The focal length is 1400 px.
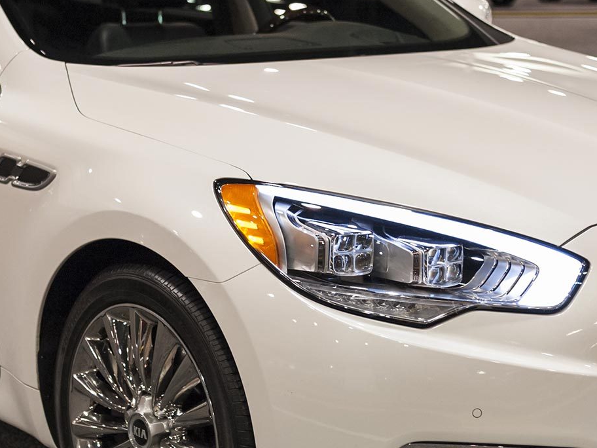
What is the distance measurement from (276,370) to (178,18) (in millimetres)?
1549

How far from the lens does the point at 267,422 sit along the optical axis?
8.56 ft

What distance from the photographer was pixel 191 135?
286cm

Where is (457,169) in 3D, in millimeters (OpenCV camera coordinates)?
(307, -106, 2730)

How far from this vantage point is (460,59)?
3.72 metres

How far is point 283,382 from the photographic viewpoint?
101 inches

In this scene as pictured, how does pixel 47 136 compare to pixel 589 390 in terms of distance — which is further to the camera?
pixel 47 136

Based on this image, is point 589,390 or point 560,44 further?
point 560,44

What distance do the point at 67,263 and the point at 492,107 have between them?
1007mm

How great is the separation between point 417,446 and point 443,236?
1.26 ft

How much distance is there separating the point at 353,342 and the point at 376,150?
45 centimetres

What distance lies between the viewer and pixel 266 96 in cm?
311

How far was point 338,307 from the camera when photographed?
2.54 m

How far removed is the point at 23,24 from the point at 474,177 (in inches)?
50.6

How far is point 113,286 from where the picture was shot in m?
2.90

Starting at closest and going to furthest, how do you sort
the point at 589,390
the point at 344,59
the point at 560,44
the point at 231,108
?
the point at 589,390 < the point at 231,108 < the point at 344,59 < the point at 560,44

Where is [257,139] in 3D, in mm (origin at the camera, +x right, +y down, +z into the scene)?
(-82, -170, 2815)

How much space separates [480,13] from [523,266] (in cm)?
203

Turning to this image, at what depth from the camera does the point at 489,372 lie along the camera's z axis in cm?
250

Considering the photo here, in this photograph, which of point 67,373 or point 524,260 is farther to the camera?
point 67,373

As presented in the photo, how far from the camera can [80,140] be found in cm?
300

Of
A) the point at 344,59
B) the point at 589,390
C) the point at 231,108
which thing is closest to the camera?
the point at 589,390

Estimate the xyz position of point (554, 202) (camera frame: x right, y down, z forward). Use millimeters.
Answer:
(478, -40, 2652)
